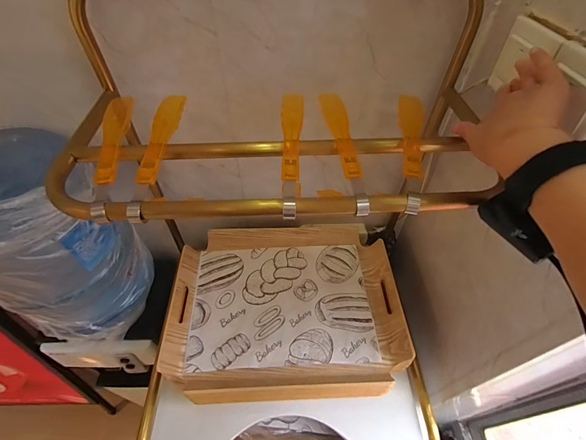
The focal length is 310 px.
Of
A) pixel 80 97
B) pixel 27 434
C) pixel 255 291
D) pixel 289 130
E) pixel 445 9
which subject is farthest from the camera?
pixel 27 434

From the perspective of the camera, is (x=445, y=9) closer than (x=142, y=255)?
Yes

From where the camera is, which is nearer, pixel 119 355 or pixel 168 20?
pixel 168 20

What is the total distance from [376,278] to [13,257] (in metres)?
0.606

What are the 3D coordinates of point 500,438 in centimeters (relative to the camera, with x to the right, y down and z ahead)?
(51.5, 54.1, 76.4)

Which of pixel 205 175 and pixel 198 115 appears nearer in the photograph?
pixel 198 115

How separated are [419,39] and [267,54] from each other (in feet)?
0.745

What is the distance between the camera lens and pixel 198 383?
1.708 ft

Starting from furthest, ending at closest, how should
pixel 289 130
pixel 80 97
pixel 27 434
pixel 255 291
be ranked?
1. pixel 27 434
2. pixel 255 291
3. pixel 80 97
4. pixel 289 130

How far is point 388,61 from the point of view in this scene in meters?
0.484

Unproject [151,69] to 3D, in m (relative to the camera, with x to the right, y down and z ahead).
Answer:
(-0.219, -0.233, 0.476)

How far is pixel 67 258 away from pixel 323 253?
47.7 cm

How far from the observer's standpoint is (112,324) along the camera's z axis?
2.086 ft

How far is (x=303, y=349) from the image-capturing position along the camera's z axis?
1.851 ft

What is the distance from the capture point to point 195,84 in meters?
0.493

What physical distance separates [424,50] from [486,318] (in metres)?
0.422

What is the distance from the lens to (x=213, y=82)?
1.623ft

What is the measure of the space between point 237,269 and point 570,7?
2.081ft

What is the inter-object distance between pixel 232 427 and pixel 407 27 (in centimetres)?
76.7

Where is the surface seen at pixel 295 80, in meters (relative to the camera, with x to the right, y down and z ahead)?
(0.004, -0.231, 0.510)

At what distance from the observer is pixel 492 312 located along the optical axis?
462mm

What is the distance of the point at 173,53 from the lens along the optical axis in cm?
46.2

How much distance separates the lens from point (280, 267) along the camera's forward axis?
2.212 feet
